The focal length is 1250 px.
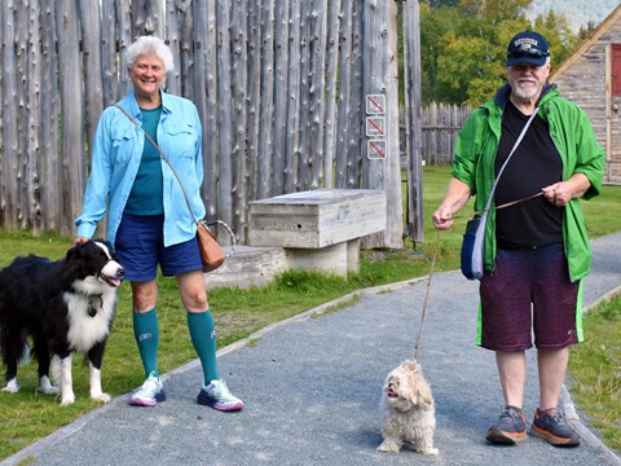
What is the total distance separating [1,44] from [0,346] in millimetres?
7707

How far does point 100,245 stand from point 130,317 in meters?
3.68

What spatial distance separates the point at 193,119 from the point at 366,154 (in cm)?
770

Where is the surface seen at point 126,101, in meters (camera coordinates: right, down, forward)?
(-1.04, -0.74, 7.03)

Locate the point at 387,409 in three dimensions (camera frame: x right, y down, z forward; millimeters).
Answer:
(385, 883, 6269)

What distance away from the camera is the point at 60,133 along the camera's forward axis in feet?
47.6

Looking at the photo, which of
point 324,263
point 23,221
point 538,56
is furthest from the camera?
point 23,221

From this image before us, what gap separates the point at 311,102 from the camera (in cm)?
1443

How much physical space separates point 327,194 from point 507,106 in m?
6.71

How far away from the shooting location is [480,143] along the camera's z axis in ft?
21.8

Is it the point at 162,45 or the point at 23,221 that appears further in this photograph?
the point at 23,221

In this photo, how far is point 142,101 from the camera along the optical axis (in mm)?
7007

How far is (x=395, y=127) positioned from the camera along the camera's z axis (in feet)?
49.3

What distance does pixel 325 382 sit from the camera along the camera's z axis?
7930 mm

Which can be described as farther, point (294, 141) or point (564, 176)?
point (294, 141)

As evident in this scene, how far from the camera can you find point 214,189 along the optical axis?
13986 mm

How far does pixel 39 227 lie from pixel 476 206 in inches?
350

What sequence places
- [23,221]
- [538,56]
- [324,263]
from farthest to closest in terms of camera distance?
[23,221] → [324,263] → [538,56]

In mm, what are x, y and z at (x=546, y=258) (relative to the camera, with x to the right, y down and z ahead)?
(1225, 131, 6527)

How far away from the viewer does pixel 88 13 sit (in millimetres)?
13890

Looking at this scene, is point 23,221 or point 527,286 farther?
point 23,221

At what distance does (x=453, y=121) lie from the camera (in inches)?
1624

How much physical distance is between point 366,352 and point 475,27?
5614 cm
